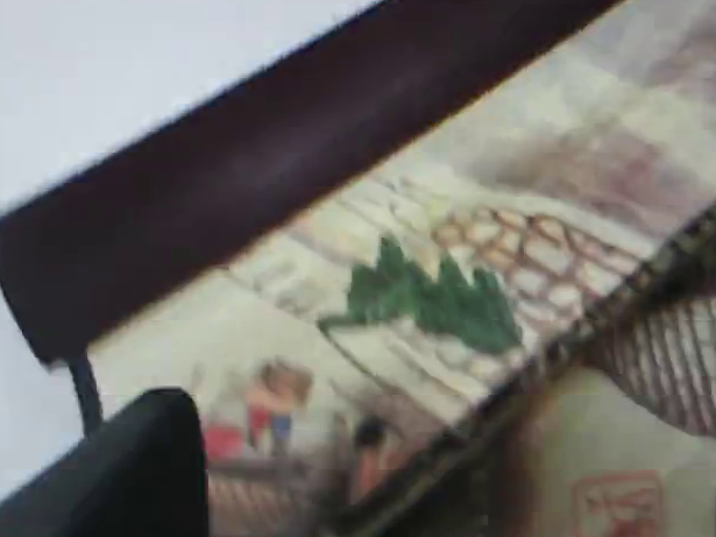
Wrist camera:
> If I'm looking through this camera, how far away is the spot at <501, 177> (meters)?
0.168
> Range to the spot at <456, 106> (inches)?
6.8
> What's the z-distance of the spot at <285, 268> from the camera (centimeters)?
17.2
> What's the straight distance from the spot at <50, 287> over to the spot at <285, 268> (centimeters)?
4.2
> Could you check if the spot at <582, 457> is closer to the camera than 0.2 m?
Yep
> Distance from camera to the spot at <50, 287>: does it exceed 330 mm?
Nope
